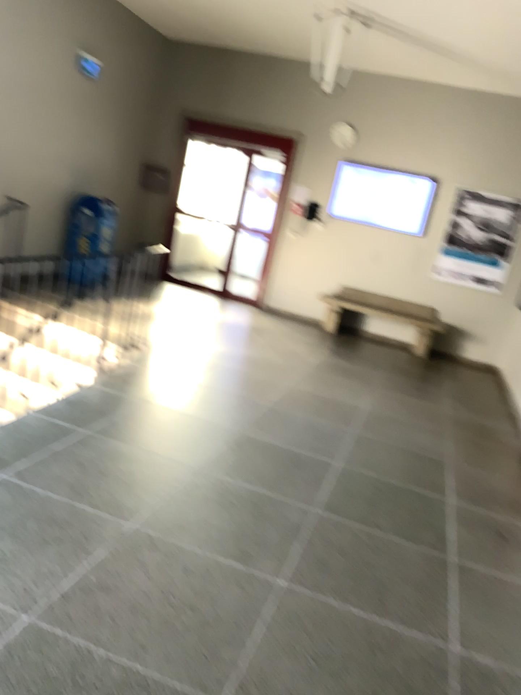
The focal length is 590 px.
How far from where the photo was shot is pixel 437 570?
8.85 ft

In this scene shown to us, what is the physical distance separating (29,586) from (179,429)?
1672 mm

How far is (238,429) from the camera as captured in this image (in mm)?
3879

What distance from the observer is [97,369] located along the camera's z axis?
14.3 feet

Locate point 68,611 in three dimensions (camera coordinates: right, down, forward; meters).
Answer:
(-0.65, 0.89, 1.97)

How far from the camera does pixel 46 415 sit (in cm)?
343

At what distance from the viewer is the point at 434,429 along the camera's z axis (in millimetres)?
4785

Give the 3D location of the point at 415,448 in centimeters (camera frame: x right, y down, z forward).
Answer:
(112, 74, 426)

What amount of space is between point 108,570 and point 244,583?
0.53m

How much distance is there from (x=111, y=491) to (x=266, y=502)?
769 mm

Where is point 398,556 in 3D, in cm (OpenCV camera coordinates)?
(64, 99, 274)

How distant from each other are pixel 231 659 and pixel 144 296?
3.27m

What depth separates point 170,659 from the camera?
185 centimetres

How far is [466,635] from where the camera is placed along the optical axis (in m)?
2.29

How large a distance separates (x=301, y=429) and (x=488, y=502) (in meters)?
1.29

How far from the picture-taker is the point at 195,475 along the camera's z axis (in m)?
3.10

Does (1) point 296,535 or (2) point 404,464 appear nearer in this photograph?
(1) point 296,535

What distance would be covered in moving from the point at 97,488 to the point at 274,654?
1187mm

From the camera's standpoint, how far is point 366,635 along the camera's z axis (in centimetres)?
217
